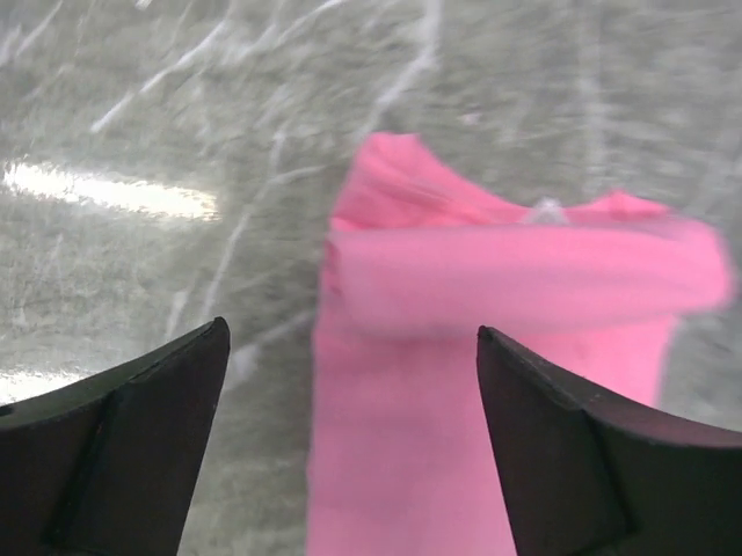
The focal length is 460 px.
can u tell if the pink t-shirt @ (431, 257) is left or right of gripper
Hmm, right.
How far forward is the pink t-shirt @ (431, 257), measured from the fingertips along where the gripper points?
Looks like 7.4 centimetres.
